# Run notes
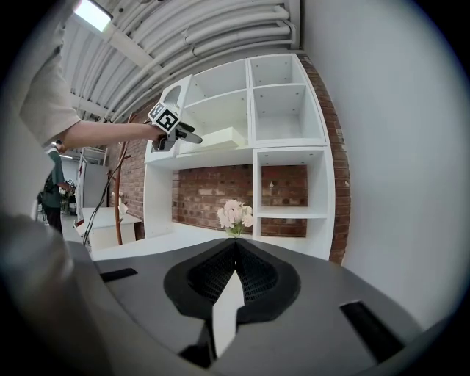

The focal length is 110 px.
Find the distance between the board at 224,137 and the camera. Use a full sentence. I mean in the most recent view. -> The distance from the camera to the board at 224,137 is 40.8 centimeters.
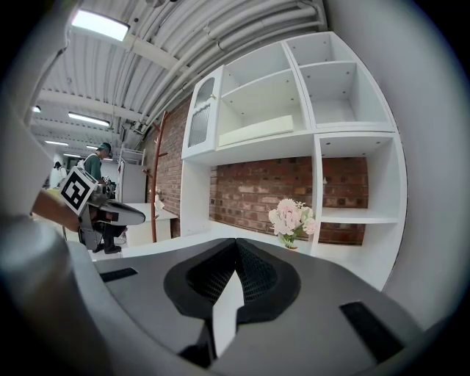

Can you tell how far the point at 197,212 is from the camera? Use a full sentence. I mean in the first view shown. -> The camera sees the point at 197,212 at a depth of 83.8 centimeters.
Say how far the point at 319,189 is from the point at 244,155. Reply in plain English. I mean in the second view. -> Straight-line distance, the point at 319,189 to the point at 244,155: 39.3 centimeters.
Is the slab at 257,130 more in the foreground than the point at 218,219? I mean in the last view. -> Yes.
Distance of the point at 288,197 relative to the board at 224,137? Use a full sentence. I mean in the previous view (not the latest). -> The board at 224,137 and the point at 288,197 sit about 51.3 centimeters from each other.
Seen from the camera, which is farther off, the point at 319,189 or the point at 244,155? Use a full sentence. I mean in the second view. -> Looking at the point at 319,189 and the point at 244,155, the one further back is the point at 244,155.
